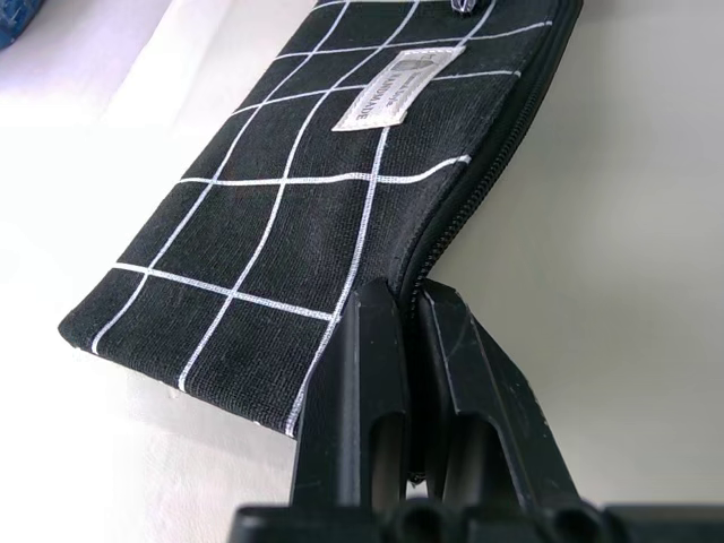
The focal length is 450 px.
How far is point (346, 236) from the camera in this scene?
0.119 metres

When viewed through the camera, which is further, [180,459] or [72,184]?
[72,184]

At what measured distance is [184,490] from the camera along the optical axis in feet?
0.418

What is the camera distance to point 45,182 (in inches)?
10.15

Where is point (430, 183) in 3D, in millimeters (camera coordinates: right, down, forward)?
(16, -21, 107)

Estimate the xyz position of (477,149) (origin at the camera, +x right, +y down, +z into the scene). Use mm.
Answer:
(27, -29, 105)

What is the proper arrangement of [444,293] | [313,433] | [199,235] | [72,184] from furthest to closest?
[72,184] > [199,235] > [444,293] > [313,433]

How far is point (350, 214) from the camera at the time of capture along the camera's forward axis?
0.123 m

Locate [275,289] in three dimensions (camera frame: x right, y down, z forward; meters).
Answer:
(-0.024, 0.004, 0.123)

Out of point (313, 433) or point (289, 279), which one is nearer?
point (313, 433)

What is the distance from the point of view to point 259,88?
0.646ft

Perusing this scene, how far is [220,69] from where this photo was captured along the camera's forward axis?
250 mm

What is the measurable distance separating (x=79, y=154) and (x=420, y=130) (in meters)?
0.230

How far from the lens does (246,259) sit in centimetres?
13.5

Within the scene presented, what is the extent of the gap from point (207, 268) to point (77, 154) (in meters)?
0.185

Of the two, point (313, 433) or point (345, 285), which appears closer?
point (313, 433)

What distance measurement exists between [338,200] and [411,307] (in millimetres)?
54

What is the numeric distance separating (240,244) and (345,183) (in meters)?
0.039

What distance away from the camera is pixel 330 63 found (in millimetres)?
183

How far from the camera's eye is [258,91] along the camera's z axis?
0.197 metres

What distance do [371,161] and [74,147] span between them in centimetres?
23.0

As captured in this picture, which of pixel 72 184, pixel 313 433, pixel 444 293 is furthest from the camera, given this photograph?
pixel 72 184

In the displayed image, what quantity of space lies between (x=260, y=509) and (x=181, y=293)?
0.337 feet
